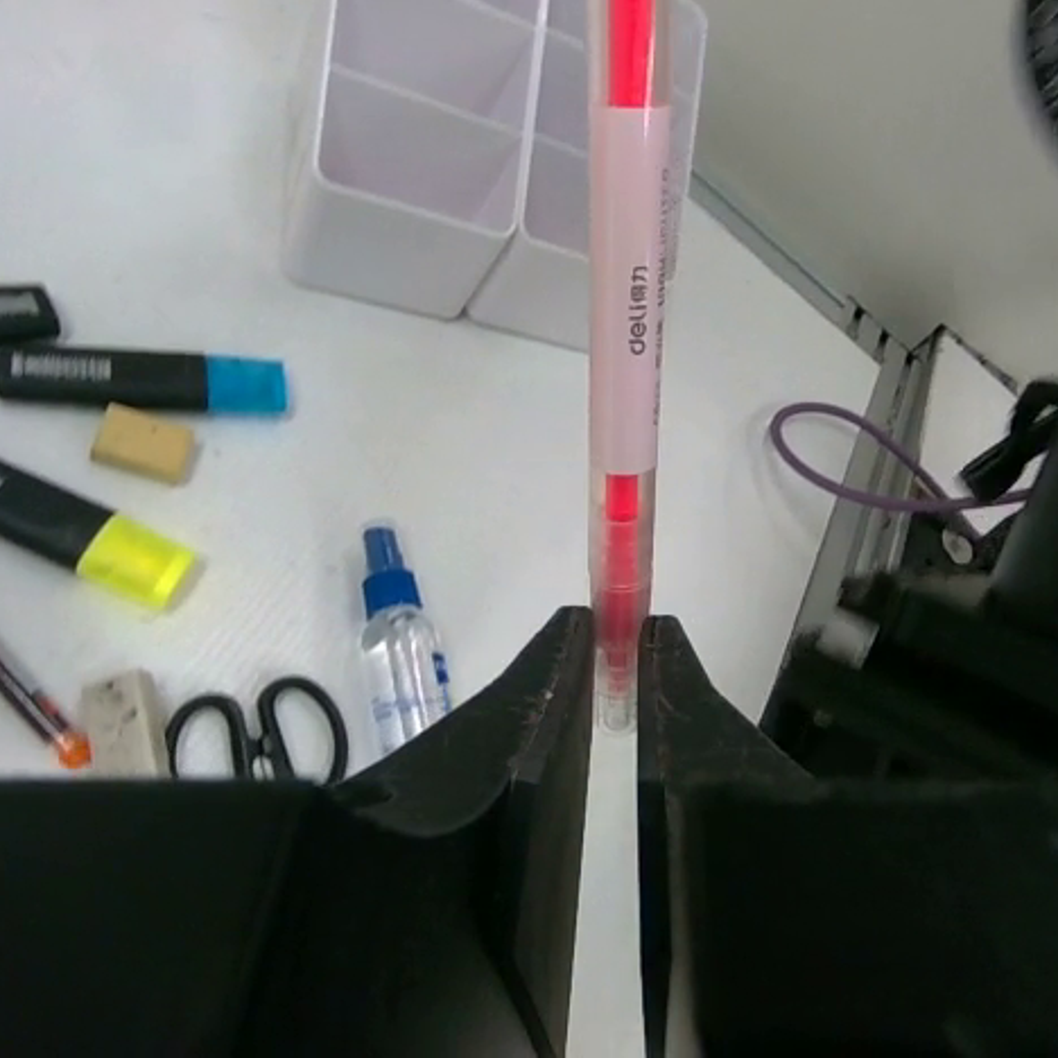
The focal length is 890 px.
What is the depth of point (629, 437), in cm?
12.7
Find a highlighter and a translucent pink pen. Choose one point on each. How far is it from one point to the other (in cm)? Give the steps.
Highlighter: at (1, 498), depth ≈ 30.7 cm
Translucent pink pen: at (638, 369), depth ≈ 12.4 cm
Difference in the image plane ≈ 22.6 cm
Depth difference = 30.7 − 12.4 = 18.3 cm
Total distance = √(difference in the image plane² + depth difference²) = √(22.6² + 18.3²) = 29.1 cm
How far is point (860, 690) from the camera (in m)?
0.156
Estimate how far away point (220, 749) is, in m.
0.322
